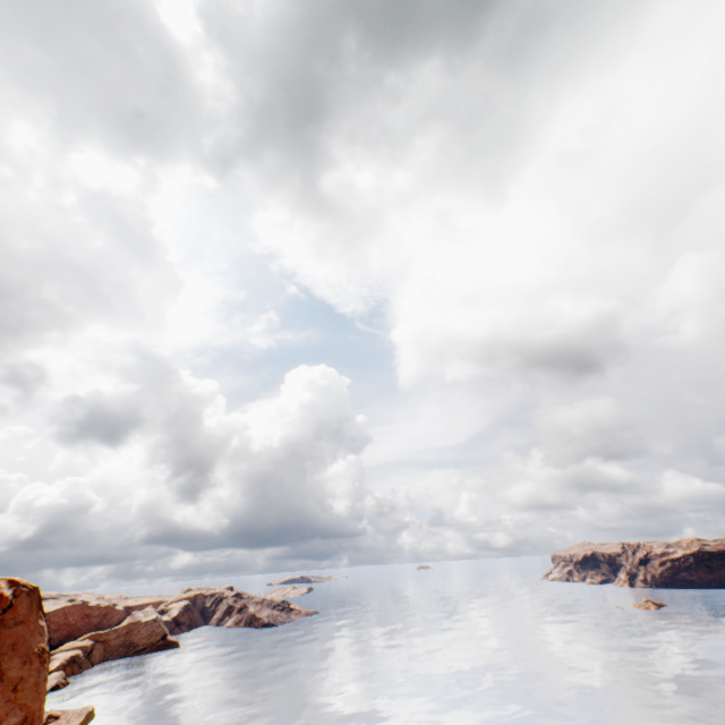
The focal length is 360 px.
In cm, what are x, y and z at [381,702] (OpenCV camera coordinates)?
(267, 4863, 5178)

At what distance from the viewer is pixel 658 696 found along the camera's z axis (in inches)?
1881

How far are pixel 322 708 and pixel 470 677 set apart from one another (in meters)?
24.6

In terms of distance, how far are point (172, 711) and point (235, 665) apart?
2358 cm

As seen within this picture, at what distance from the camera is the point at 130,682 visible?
6894cm

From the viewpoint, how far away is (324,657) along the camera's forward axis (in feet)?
250

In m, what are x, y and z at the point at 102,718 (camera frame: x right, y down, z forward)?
(-38.26, 52.43, 53.34)

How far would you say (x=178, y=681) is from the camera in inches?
2657

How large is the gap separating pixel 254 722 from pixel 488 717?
3074 cm

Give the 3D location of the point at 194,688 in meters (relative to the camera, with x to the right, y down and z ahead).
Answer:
(-29.41, 56.94, 63.38)

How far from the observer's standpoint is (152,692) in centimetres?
6262

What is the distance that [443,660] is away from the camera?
6825 cm

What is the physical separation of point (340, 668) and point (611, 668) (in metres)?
46.0

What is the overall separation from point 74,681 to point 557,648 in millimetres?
95872

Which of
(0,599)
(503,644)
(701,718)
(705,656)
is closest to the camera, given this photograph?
(0,599)

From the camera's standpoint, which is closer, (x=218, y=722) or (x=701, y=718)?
(x=701, y=718)

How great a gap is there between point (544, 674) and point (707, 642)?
36754mm

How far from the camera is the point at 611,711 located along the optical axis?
44562 millimetres

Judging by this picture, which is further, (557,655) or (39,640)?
(557,655)

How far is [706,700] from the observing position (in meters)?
45.7

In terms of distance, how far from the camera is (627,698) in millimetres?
47844

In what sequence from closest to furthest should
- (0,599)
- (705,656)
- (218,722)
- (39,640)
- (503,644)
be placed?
(0,599), (39,640), (218,722), (705,656), (503,644)
